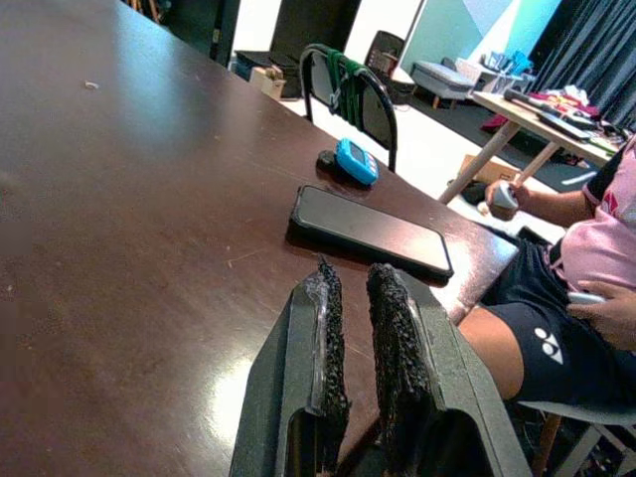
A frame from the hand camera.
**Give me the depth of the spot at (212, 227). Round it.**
0.33 m

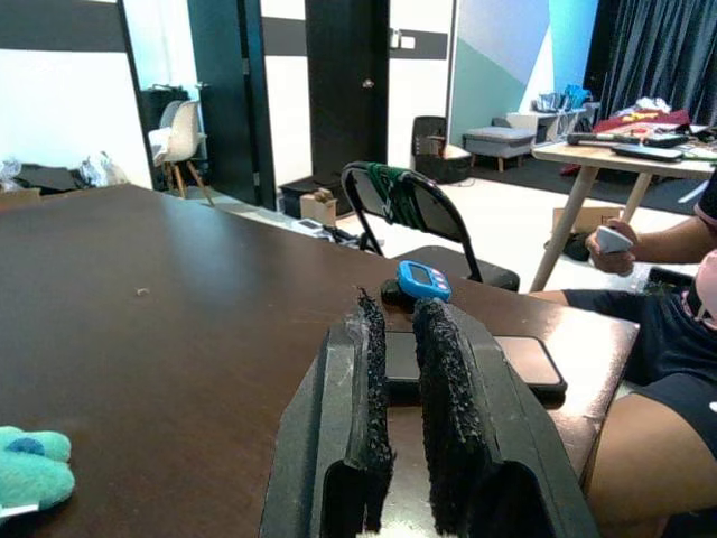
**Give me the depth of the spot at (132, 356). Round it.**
0.41 m

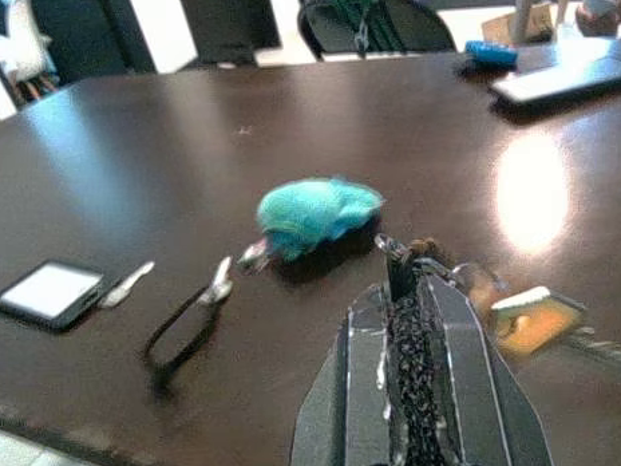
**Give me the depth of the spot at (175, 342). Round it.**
0.36 m

